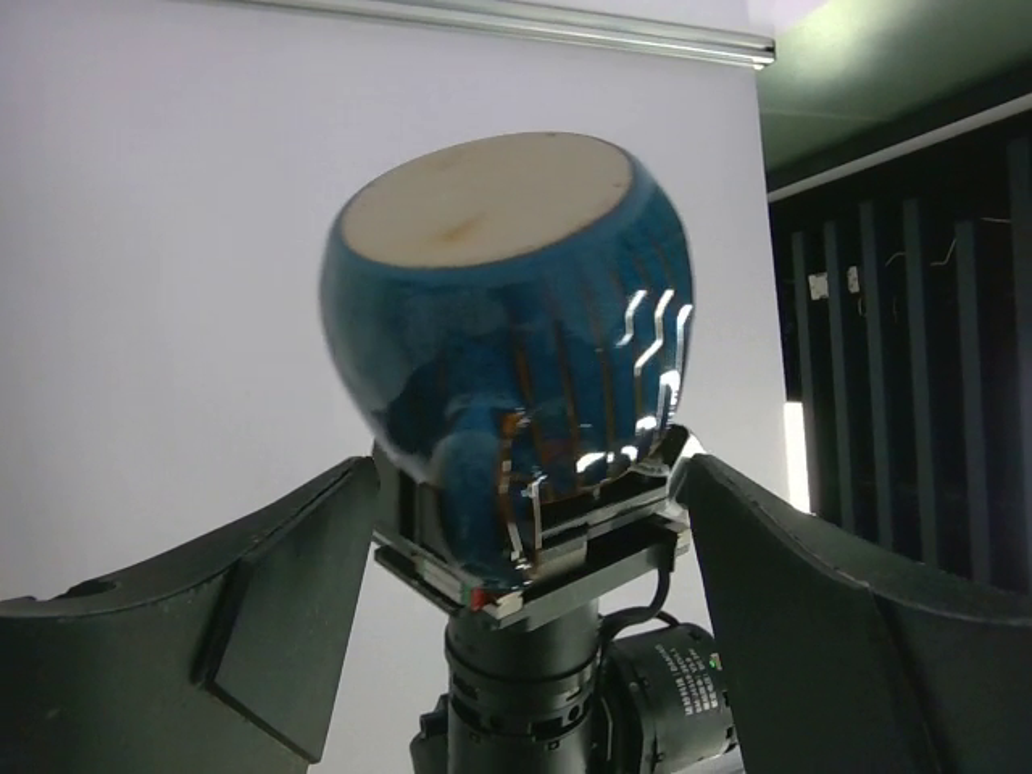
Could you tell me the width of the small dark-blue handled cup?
It's about 79 millimetres across.
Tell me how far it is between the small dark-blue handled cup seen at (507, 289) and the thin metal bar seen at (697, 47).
About 895 millimetres apart.
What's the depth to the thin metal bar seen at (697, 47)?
It's about 850 millimetres away.
